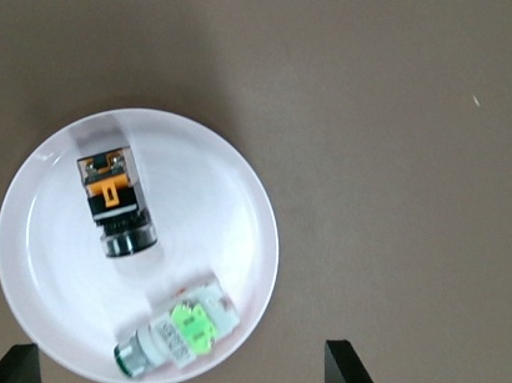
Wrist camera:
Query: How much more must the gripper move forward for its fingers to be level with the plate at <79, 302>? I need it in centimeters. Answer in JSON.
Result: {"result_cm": 16.1}
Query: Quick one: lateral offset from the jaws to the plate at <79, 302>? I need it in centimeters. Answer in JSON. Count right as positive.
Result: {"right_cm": -8.0}
